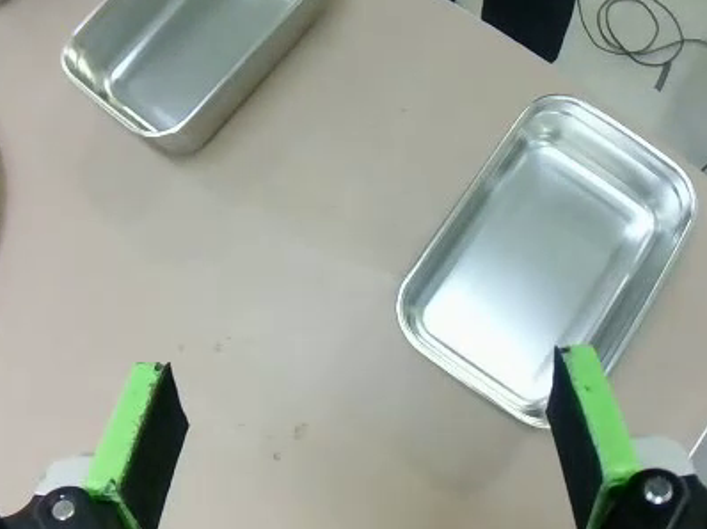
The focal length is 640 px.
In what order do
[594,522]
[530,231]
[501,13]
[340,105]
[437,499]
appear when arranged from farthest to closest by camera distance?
[501,13], [340,105], [530,231], [437,499], [594,522]

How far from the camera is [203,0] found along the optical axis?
1.544 ft

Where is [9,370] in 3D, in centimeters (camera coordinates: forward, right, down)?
(42.6, -25.4, 8.1)

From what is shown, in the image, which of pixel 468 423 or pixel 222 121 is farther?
pixel 222 121

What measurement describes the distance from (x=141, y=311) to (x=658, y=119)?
1.291 meters

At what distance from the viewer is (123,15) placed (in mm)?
441

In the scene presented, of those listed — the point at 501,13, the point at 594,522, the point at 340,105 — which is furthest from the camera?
the point at 501,13

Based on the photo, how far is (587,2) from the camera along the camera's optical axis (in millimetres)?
1414

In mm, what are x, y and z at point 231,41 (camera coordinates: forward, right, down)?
(463, -93, -170)

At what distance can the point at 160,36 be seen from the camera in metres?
0.468

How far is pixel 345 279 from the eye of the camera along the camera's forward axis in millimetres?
419

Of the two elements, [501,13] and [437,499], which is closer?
[437,499]

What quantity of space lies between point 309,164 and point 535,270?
0.169 metres

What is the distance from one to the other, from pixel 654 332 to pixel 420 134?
21.0cm

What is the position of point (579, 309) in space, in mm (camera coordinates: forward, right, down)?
(404, 149, 31)

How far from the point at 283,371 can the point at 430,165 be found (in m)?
0.169

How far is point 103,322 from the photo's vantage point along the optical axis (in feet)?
1.401

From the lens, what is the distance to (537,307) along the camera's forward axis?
0.406 m

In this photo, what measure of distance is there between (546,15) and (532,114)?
83.2 centimetres

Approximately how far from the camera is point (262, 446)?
0.402 m

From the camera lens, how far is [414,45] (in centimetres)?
44.8

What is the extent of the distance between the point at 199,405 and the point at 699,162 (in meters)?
1.297

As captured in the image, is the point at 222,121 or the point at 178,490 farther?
the point at 222,121
